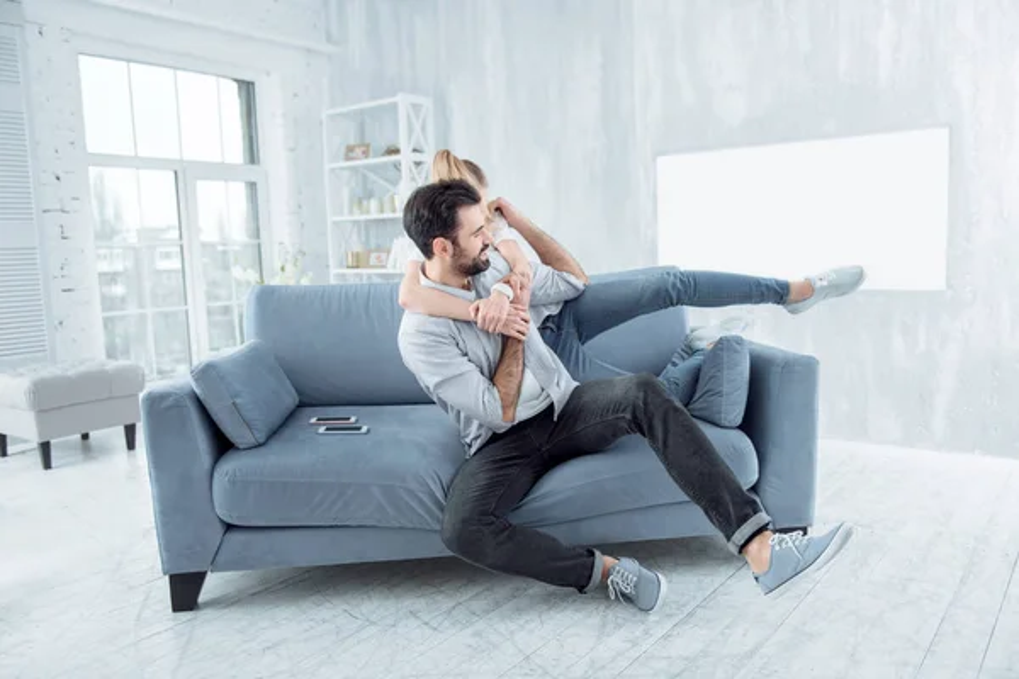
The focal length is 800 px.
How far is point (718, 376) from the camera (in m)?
2.334
